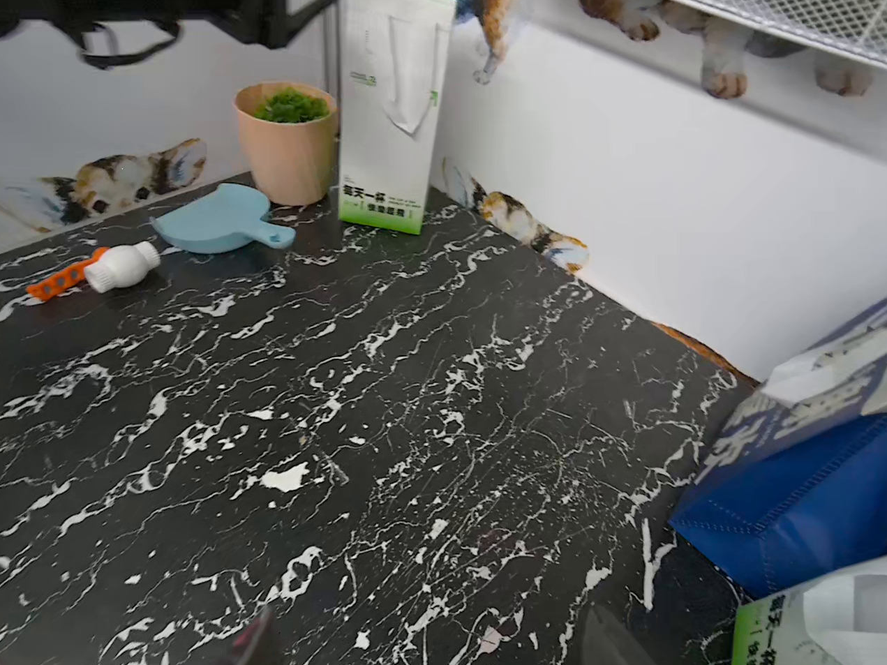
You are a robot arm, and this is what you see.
Would you say the takeout bag at column 876, row 423 is left or right of the gripper? -> right
Question for the scene: gripper goes 0.1 metres ahead in its facing direction — is the takeout bag at column 876, row 423 still beyond it? True or false? -> true
